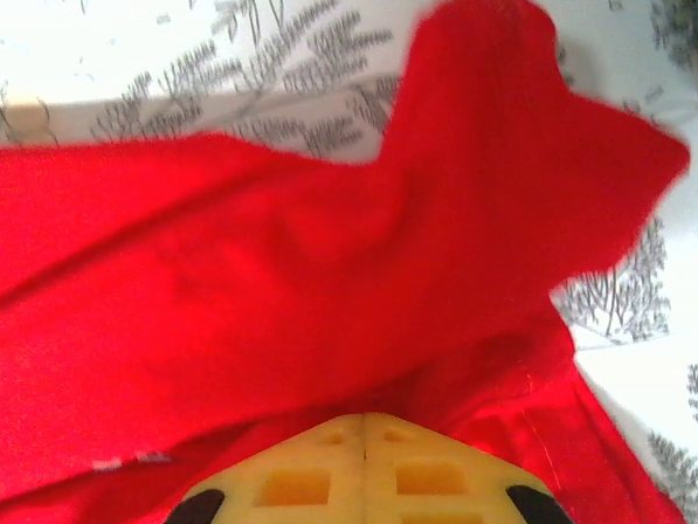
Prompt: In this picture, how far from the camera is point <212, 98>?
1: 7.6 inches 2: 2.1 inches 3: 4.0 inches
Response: 3

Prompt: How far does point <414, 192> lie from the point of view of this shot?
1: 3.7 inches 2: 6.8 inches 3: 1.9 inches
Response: 1

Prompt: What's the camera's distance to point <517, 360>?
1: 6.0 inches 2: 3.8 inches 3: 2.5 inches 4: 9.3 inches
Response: 2

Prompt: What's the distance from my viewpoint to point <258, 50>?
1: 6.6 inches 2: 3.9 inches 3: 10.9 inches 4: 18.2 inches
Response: 2

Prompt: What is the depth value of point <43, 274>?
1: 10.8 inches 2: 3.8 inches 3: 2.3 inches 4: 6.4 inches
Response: 2

